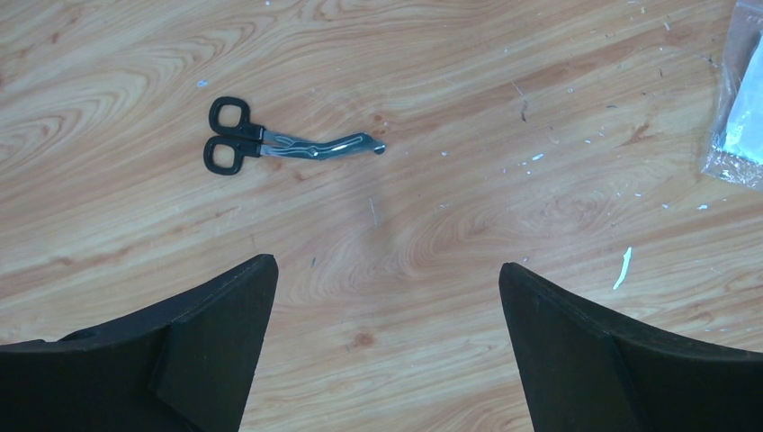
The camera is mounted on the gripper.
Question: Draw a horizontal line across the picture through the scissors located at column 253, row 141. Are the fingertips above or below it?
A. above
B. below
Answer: B. below

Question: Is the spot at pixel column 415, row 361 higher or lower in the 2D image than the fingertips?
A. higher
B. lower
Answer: B. lower

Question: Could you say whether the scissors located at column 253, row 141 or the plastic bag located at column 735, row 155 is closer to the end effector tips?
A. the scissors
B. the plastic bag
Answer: A. the scissors

